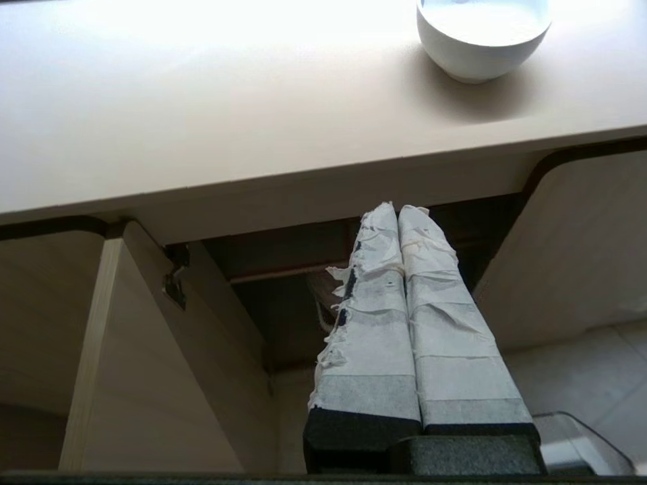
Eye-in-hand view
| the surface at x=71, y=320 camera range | 54 cm. |
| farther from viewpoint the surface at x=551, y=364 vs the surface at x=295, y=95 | The surface at x=551, y=364. |
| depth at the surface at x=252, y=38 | 43 cm. |
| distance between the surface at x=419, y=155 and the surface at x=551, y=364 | 101 cm. |
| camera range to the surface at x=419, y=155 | 36 cm. |
